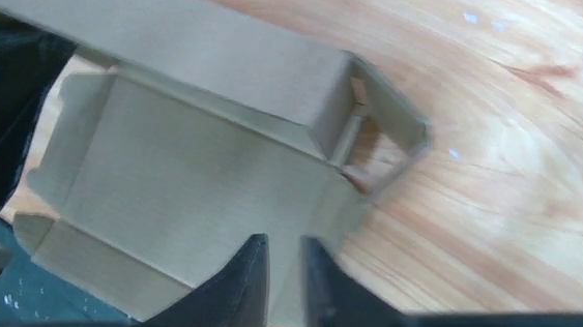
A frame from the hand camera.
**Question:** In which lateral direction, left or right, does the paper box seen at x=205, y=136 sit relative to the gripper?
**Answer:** Left.

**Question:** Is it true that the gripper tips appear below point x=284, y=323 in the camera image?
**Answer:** No.

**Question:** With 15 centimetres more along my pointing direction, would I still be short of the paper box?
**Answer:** No.

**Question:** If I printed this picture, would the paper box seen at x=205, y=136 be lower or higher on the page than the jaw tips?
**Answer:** Higher.

